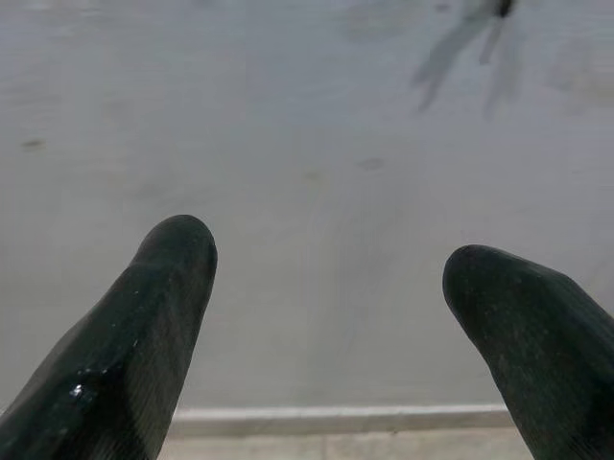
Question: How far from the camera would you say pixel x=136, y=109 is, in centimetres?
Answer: I'd estimate 41.5 cm.

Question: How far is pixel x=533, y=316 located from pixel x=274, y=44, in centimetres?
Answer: My estimate is 38.9 cm.

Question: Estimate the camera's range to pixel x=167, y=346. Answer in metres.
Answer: About 0.069 m.

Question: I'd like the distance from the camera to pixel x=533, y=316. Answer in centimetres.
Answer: I'd say 7.1 cm.

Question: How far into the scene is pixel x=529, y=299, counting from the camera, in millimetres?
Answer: Roughly 73 mm.

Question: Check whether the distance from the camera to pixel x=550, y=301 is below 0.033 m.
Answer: no

